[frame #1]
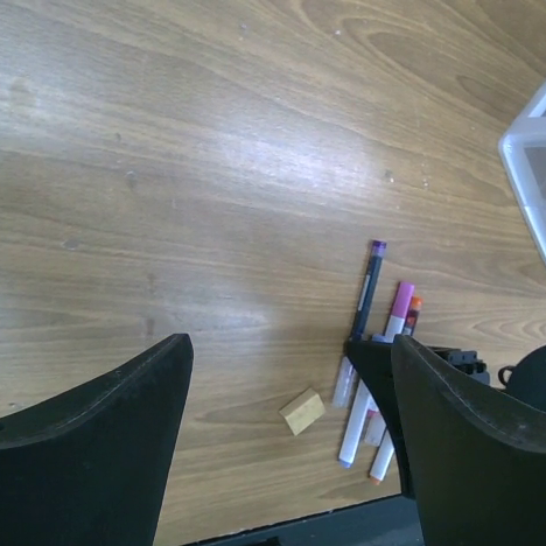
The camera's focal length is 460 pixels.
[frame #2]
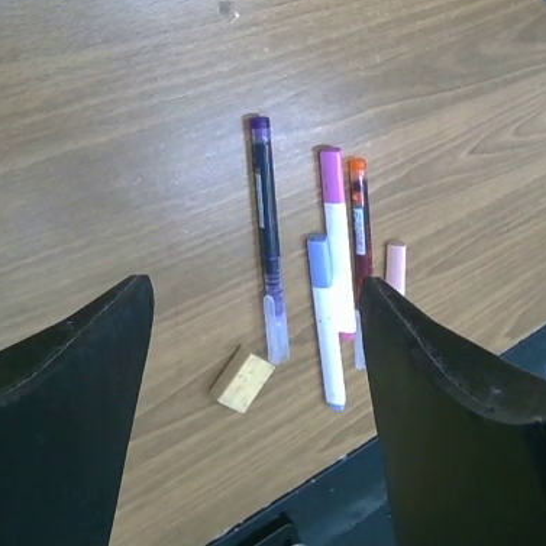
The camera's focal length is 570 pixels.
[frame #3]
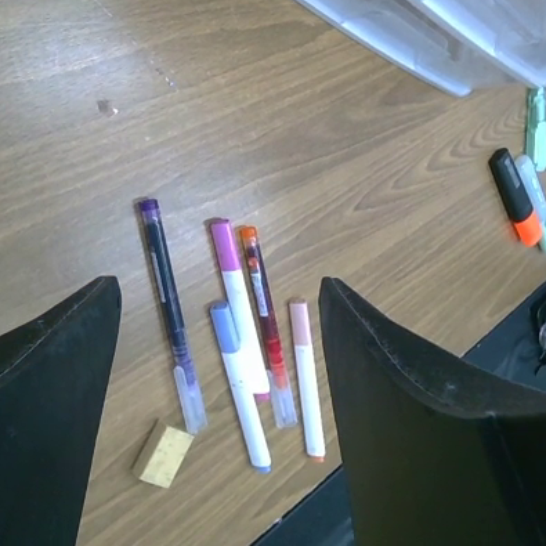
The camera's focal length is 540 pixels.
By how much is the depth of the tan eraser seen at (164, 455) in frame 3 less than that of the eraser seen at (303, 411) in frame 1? 2.0 inches
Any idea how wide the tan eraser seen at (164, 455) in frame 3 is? 1.0 inches
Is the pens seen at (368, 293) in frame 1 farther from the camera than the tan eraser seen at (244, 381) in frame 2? Yes
